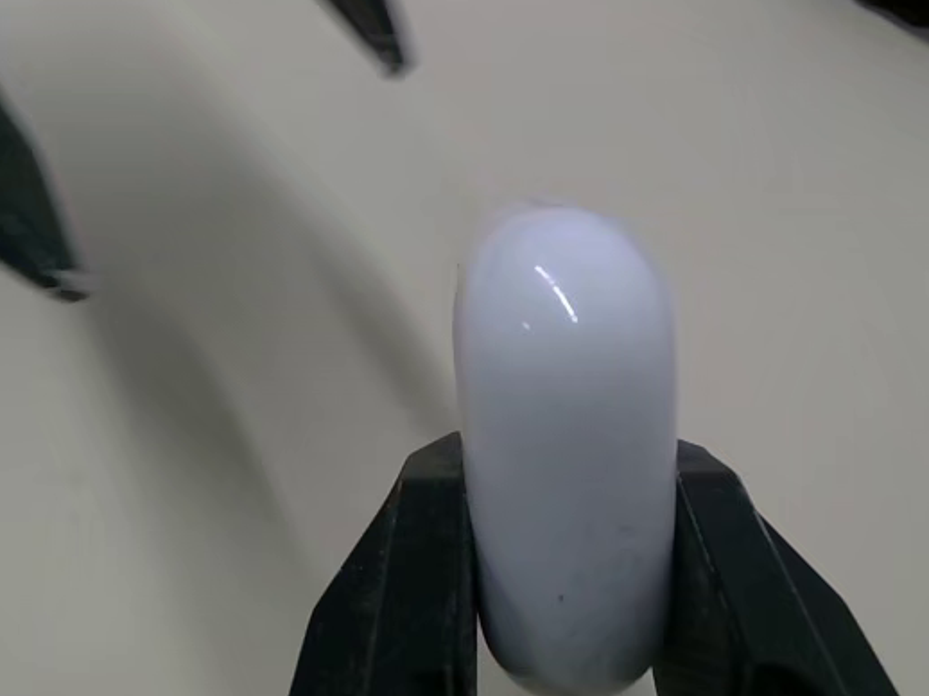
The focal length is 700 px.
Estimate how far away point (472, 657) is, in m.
0.061
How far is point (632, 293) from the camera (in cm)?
6.5
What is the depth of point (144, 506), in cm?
15.4
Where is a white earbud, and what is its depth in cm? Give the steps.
Position in the image: (565, 325)
Edges: (464, 458), (674, 448)
Apparent span = √((674 - 464)² + (458 - 448)²) = 210 px
True span ≈ 2.0 cm
Distance = focal length · true span / apparent span = 700 · 2.0 / 210 = 6.7 cm
